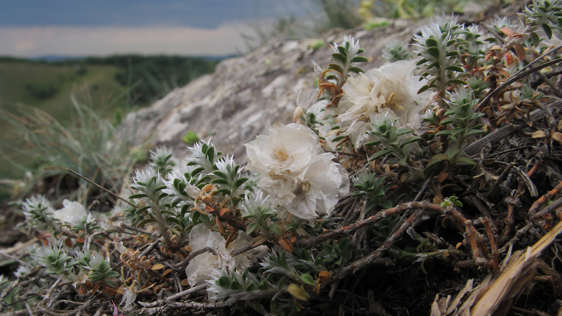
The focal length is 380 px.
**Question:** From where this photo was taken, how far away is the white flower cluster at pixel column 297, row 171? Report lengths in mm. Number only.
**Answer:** 97

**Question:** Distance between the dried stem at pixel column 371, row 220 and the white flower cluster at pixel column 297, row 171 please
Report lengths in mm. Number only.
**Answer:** 23

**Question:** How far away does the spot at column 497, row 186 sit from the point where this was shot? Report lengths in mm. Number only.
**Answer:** 109

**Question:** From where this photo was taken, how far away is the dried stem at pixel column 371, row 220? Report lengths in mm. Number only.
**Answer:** 99

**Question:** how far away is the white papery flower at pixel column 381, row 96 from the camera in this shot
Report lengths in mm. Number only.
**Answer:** 111

